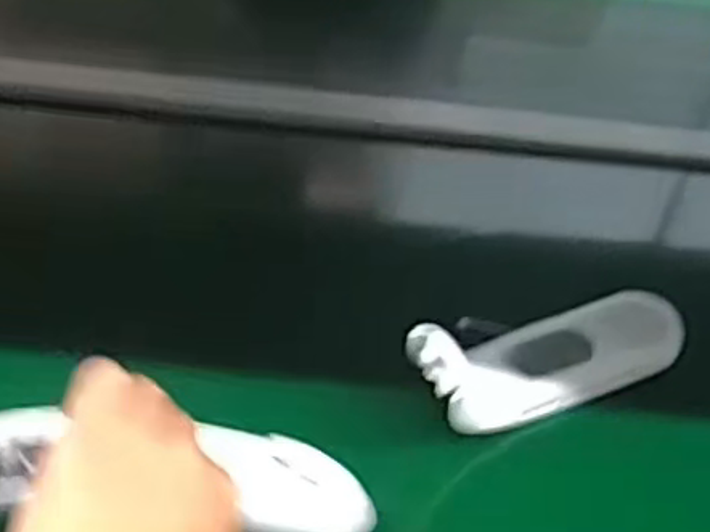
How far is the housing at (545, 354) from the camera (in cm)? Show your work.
Opposite edges: (421, 376), (686, 332)
True size ~ 14.8 cm
Size in the image = sqrt((686 - 421)**2 + (376 - 332)**2) = 269 px
Focal length ~ 990 px
Distance from the camera = focal length * true size / size in the image = 990 * 14.8 / 269 = 54.5 cm
